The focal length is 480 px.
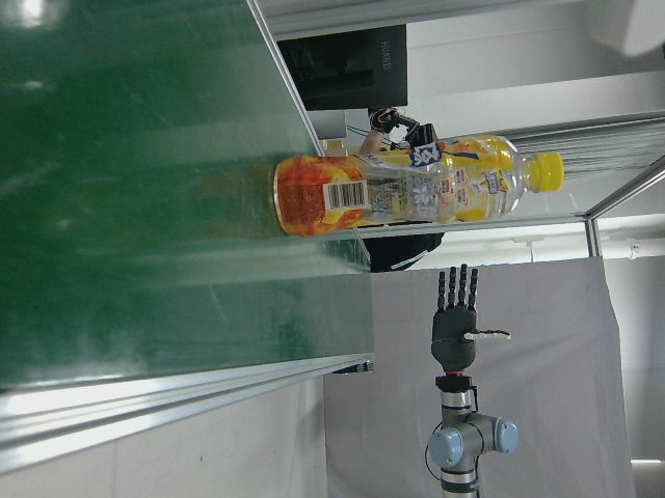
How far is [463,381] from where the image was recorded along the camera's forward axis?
1166 millimetres

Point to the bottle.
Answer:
(403, 191)

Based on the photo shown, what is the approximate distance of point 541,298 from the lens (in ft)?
5.144

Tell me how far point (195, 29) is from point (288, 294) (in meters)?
0.226

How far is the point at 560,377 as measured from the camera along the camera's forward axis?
1.514 m

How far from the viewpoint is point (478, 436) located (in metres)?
1.090

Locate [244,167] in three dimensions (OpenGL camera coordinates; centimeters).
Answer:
(-6.2, 5.6, -33.0)

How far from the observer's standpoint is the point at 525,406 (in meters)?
1.515

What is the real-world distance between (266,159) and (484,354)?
136.9 cm

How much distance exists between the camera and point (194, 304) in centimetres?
24.2

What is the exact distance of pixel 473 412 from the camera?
3.790 feet

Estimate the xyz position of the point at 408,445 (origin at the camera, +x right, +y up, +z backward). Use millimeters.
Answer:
(240, -634, -1542)

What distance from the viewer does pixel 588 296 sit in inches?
60.99

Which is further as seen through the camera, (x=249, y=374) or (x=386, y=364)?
(x=386, y=364)

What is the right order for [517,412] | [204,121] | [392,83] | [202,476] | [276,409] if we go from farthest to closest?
[517,412] > [392,83] > [276,409] > [202,476] > [204,121]

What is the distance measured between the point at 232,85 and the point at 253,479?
2.711 ft

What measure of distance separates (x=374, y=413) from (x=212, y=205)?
1.439 m

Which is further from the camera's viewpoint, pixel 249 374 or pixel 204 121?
pixel 249 374
